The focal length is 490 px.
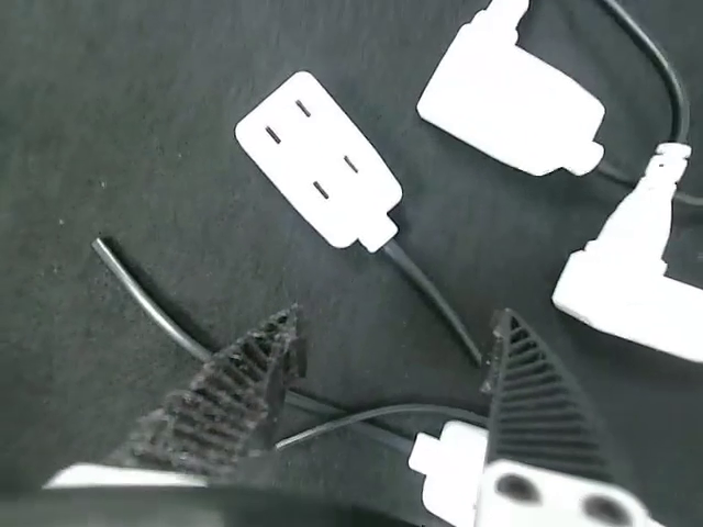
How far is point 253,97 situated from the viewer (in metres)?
0.15

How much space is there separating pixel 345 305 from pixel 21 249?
4.01 inches

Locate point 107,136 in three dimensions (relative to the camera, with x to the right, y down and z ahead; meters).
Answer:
(-0.079, -0.039, 0.152)

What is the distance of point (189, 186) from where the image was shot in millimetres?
155

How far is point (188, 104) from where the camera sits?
6.01 inches

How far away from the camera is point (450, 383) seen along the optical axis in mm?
166

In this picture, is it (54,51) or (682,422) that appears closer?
(54,51)

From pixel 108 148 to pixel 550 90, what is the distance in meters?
0.13

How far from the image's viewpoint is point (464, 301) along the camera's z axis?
0.16 metres

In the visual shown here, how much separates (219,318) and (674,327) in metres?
0.14

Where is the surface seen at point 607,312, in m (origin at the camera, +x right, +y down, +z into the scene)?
(0.073, 0.015, 0.150)

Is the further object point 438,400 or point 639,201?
point 438,400

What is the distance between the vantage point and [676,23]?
160 millimetres

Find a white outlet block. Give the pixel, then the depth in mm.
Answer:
(320, 159), 148 mm

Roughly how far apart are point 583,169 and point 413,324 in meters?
0.07

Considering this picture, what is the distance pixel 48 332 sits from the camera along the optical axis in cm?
15.7

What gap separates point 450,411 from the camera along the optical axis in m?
0.17
